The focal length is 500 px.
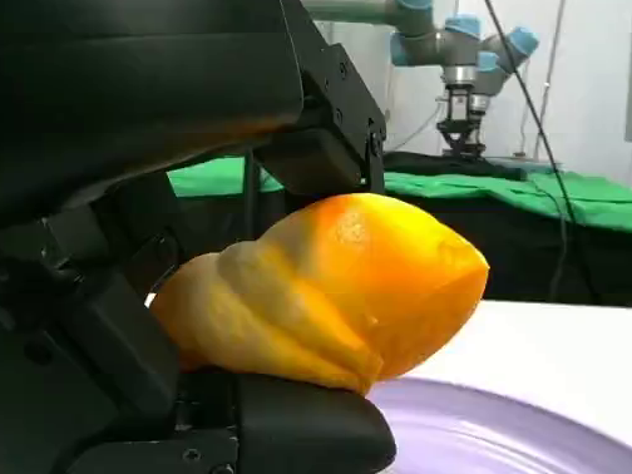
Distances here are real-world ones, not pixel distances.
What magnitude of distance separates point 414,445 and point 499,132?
1.755 meters

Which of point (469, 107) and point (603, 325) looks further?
point (469, 107)

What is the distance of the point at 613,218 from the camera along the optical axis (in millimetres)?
673

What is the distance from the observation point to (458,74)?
107.6 cm

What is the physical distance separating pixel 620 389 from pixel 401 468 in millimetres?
193

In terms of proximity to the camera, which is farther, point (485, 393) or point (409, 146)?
point (409, 146)

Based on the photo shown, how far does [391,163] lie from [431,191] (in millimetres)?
282

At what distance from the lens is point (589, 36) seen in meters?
1.811

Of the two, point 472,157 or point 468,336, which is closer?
point 468,336

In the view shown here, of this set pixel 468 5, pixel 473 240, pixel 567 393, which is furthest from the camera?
pixel 468 5

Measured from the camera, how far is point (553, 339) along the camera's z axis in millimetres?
401

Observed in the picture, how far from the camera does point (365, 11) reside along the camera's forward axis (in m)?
1.079

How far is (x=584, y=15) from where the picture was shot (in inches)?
70.95

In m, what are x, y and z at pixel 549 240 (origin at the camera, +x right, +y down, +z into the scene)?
(0.322, 0.005, 0.681)

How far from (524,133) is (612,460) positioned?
1.766 meters

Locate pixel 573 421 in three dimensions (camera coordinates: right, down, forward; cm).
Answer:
(11.5, 8.3, 21.6)

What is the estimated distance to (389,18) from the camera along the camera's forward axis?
3.474ft

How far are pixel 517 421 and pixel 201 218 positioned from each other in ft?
1.805

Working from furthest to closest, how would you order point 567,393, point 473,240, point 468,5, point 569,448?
point 468,5, point 473,240, point 567,393, point 569,448

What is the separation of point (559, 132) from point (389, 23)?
3.555 feet

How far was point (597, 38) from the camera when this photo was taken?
181.0cm

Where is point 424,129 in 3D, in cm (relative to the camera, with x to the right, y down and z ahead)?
(40.8, -40.4, 188.0)

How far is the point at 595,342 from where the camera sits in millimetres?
399
